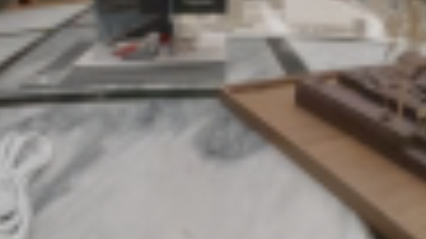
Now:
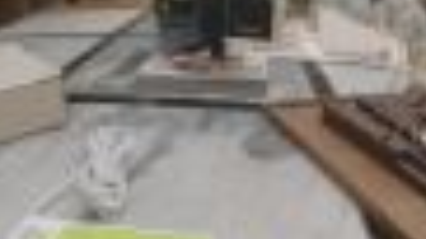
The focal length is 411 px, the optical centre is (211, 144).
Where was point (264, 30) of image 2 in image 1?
[218, 1]
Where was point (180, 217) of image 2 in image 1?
out of view
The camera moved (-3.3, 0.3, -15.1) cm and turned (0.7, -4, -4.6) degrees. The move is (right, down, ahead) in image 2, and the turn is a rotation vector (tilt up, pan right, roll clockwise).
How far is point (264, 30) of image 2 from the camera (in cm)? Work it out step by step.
In image 1: (218, 1)
Lens distortion: too large to triangulate
Depth by eye ~ 82.1 cm
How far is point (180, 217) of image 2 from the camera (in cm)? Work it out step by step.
In image 1: out of view, so can't triangulate
Depth by eye ~ 45.1 cm
